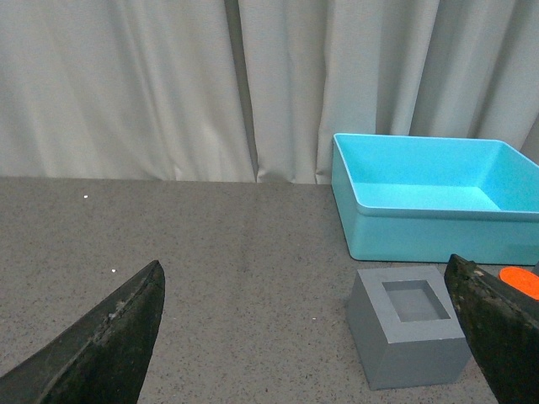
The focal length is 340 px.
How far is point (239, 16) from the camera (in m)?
0.52
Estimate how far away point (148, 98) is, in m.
0.59
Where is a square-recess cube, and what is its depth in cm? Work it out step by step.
Location: (408, 323)
Edges: (386, 268), (424, 384)
Apparent span = √((424 - 386)² + (384 - 268)²) = 122 px
Physical span ≈ 11.9 cm
Depth = focal length · physical span / apparent span = 340 · 11.9 / 122 = 33.2 cm
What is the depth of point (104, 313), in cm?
7.4
